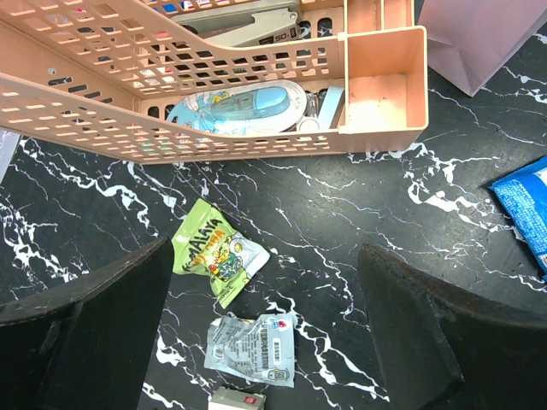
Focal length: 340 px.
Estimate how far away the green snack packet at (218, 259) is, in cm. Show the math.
Real span ~ 10.0 cm
Opposite edges: (179, 228), (247, 282)
Apparent span = sqrt((247 - 179)**2 + (282 - 228)**2) = 87 px
Depth = focal length * real span / apparent span = 340 * 10.0 / 87 = 39.1 cm
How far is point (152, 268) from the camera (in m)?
0.124
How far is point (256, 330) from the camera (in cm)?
35.3
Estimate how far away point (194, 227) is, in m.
0.385
